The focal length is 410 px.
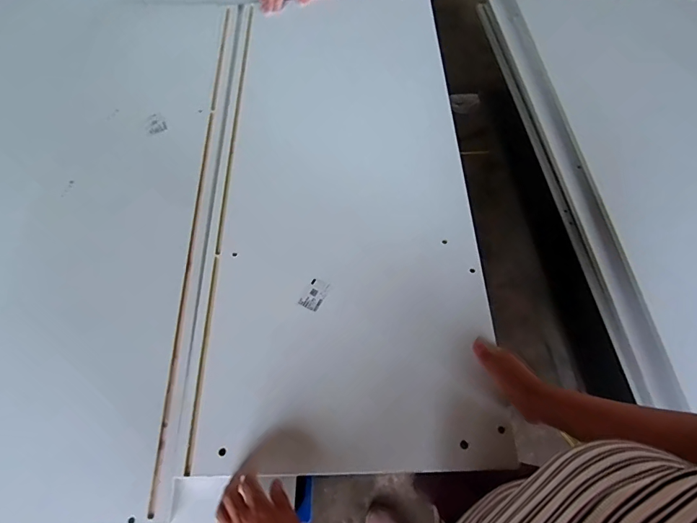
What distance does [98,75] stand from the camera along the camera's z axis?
2.911ft

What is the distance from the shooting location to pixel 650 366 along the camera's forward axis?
0.936m

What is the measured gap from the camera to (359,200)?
77.3 cm

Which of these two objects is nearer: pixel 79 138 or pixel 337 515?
pixel 79 138

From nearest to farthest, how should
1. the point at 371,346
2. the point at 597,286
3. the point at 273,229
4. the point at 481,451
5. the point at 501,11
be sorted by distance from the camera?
the point at 481,451
the point at 371,346
the point at 273,229
the point at 597,286
the point at 501,11

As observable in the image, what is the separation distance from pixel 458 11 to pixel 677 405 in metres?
1.920

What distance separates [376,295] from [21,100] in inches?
32.27

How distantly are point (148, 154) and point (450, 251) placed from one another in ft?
2.140

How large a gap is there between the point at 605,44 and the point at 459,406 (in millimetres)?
1529

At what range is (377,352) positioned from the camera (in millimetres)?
652

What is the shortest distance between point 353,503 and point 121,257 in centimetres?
92.6

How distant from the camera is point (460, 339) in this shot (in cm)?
65.2

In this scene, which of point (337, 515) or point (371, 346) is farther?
point (337, 515)

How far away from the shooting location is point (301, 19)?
1055mm

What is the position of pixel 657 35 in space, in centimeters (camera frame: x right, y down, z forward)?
(109.2, -79.7, 146.0)

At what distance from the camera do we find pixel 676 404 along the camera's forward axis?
890 mm

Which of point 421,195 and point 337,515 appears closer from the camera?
point 421,195

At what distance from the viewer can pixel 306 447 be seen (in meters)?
0.594

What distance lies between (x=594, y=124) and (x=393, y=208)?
47.01 inches

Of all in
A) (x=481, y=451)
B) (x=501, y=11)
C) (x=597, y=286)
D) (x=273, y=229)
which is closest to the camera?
(x=481, y=451)

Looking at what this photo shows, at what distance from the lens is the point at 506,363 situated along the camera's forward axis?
592 mm

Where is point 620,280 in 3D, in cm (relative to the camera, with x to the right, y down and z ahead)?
(65.5, 4.6, 99.3)

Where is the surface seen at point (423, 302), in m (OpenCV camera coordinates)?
(0.125, 0.069, 0.688)
